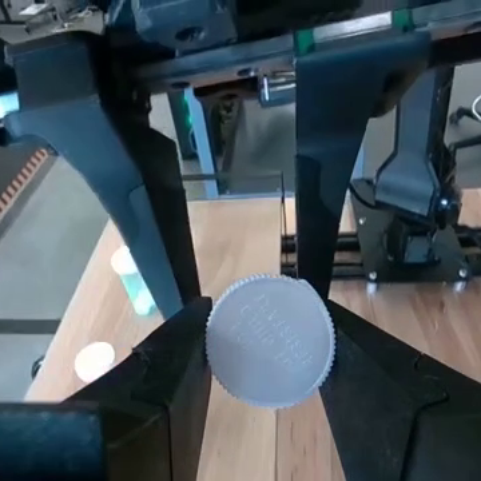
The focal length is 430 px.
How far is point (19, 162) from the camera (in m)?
2.908
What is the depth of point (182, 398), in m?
0.065
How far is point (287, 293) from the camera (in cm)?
8.8
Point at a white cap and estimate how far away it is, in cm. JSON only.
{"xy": [266, 340], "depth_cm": 8.6}
